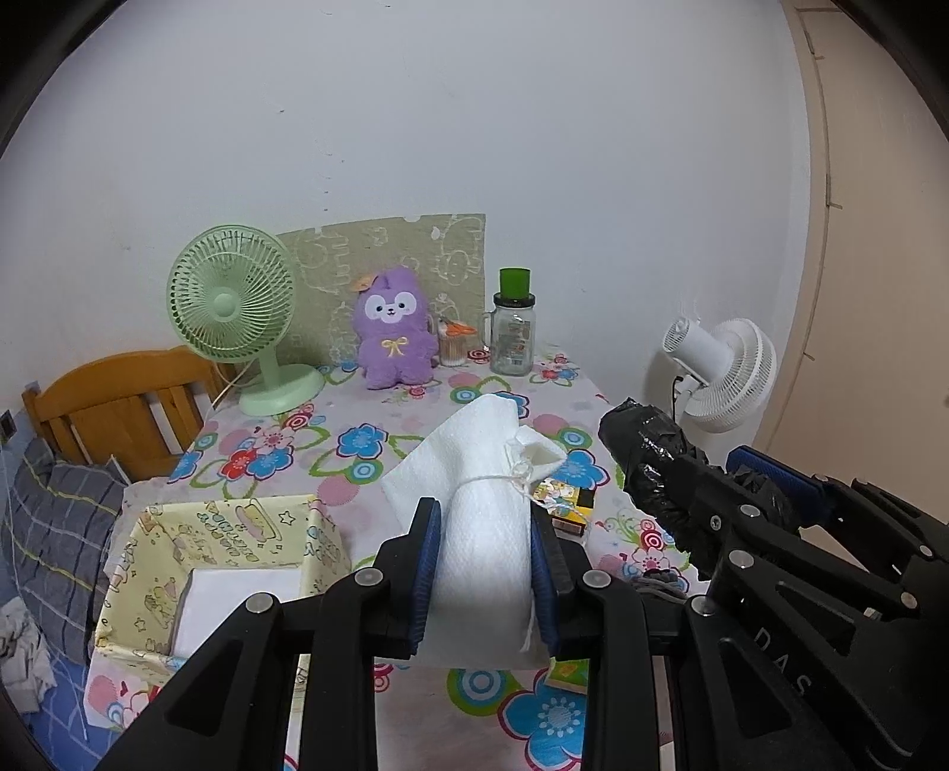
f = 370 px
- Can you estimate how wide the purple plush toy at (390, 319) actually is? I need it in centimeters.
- 12.8 cm
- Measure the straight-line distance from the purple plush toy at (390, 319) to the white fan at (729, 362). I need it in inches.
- 28.7 in
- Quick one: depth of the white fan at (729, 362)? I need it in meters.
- 0.682 m
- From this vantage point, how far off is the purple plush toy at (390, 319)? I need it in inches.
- 23.7 in
